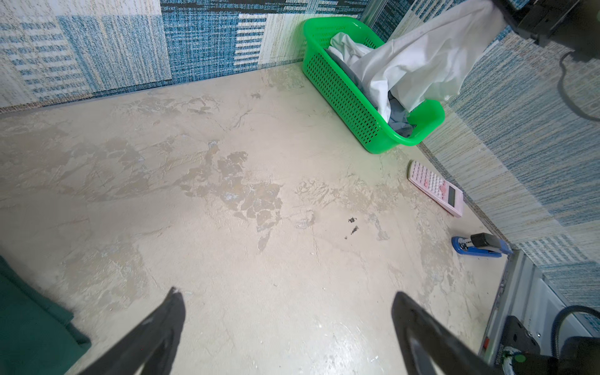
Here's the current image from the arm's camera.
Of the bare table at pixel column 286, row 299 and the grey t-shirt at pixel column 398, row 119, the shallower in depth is the bare table.
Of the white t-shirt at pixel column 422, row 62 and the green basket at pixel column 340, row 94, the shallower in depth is the white t-shirt.
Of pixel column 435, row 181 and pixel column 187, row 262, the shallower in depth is pixel column 187, row 262.
